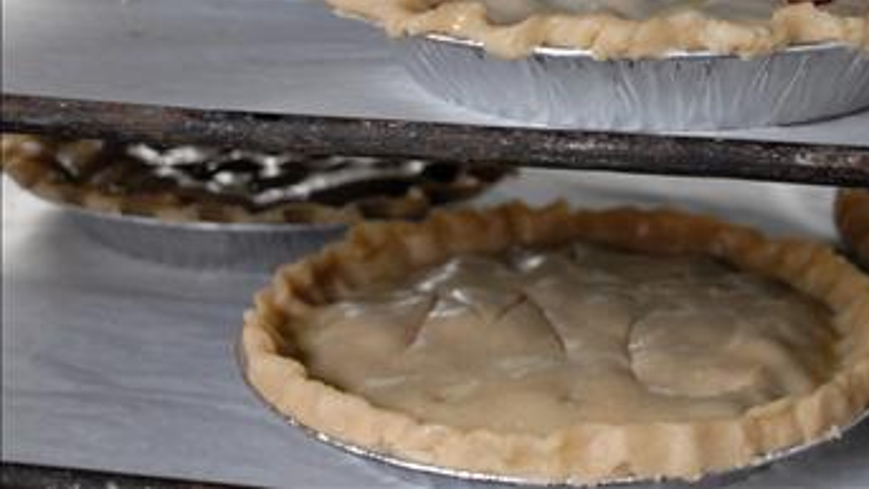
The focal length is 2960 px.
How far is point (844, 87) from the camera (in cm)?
102.6
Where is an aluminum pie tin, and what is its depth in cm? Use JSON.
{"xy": [667, 82], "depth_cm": 100.6}
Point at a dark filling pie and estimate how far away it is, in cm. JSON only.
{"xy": [257, 173], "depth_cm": 133.6}
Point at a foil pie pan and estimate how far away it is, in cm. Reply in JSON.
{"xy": [495, 480], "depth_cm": 104.0}
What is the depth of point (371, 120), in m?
1.032
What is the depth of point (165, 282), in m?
1.282
